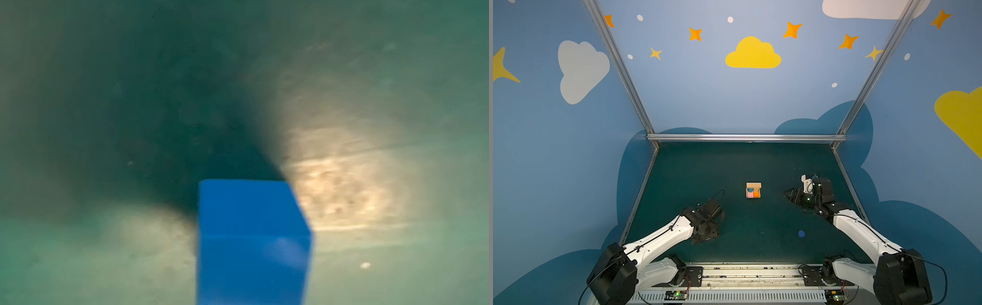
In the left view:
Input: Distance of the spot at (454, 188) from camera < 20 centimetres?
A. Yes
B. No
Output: A.
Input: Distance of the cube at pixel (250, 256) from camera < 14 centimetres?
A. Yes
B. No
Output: A.
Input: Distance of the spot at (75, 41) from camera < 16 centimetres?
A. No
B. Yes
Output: B.
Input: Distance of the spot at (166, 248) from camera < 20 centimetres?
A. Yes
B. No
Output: A.
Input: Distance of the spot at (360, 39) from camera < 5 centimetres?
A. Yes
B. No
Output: B.
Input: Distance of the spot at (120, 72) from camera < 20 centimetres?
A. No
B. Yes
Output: B.
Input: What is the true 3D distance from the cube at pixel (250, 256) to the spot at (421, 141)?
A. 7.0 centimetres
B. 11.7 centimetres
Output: A.
